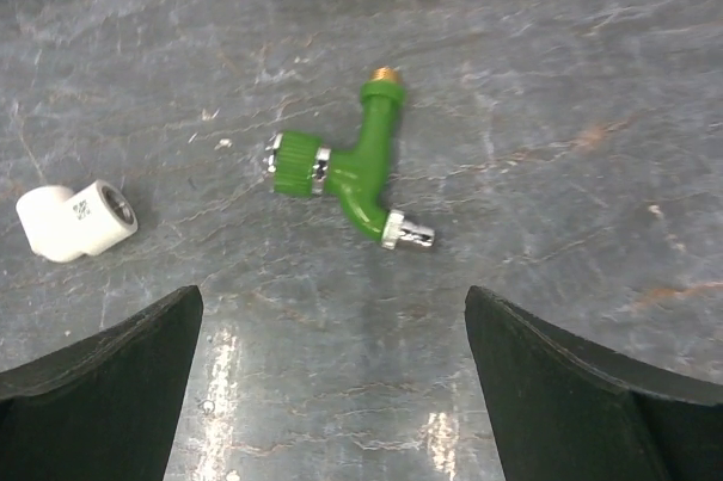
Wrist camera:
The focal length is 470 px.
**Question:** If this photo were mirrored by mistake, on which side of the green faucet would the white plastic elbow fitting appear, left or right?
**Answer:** right

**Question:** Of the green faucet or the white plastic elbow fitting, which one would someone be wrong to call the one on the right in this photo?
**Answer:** the white plastic elbow fitting

